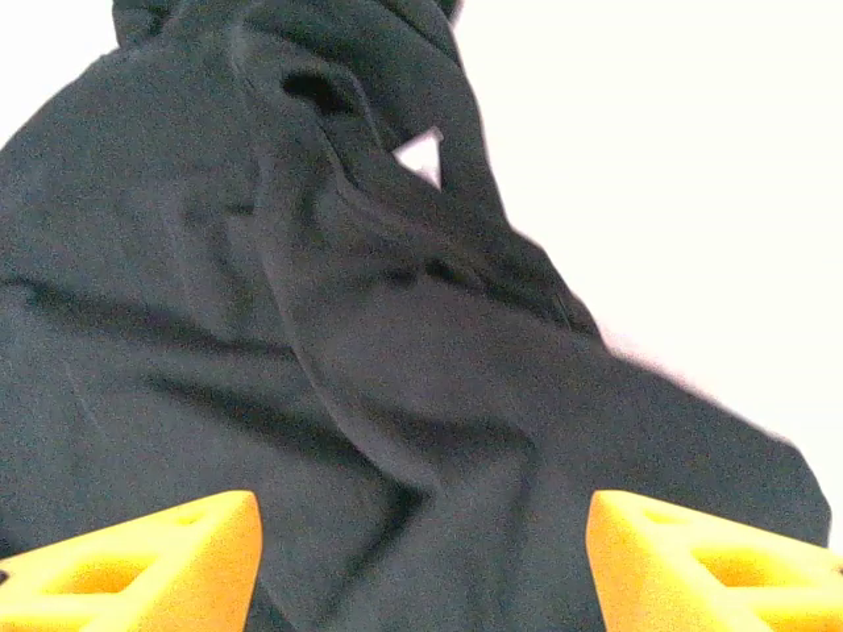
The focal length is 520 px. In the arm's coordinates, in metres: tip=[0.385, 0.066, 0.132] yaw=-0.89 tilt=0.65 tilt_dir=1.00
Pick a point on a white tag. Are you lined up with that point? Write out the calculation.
White tag: pixel (416, 154)
Where the gripper would land if it went straight down: (486, 461)
Error right in the picture ≈ -0.029 m
Error up in the picture ≈ 0.131 m
Picture right, in the arm's axes = (cos(yaw), sin(yaw)) = (cos(-0.89), sin(-0.89)) = (0.629, -0.777)
Picture up, in the arm's axes = (-sin(yaw), cos(yaw)) = (0.777, 0.629)
Move = error right × picture right + error up × picture up = -0.029 × (0.629, -0.777) + 0.131 × (0.777, 0.629) = (0.084, 0.105) m
Target = tip + move = (0.385, 0.066) + (0.084, 0.105) = (0.469, 0.171) m
Length of the move = √(0.084² + 0.105²) = 0.134 m
Lined up (within 0.02 m)? 0.134 ≥ 0.02, so no
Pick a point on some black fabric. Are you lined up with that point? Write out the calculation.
Black fabric: pixel (244, 303)
Where the gripper would land if it went straight down: (486, 461)
Error right in the picture ≈ -0.114 m
Error up in the picture ≈ 0.069 m
Picture right, in the arm's axes = (cos(yaw), sin(yaw)) = (cos(-0.89), sin(-0.89)) = (0.629, -0.777)
Picture up, in the arm's axes = (-sin(yaw), cos(yaw)) = (0.777, 0.629)
Move = error right × picture right + error up × picture up = -0.114 × (0.629, -0.777) + 0.069 × (0.777, 0.629) = (-0.018, 0.132) m
Target = tip + move = (0.385, 0.066) + (-0.018, 0.132) = (0.367, 0.198) m
Length of the move = √((-0.018)² + 0.132²) = 0.133 m
Lined up (within 0.02 m)? 0.133 ≥ 0.02, so no
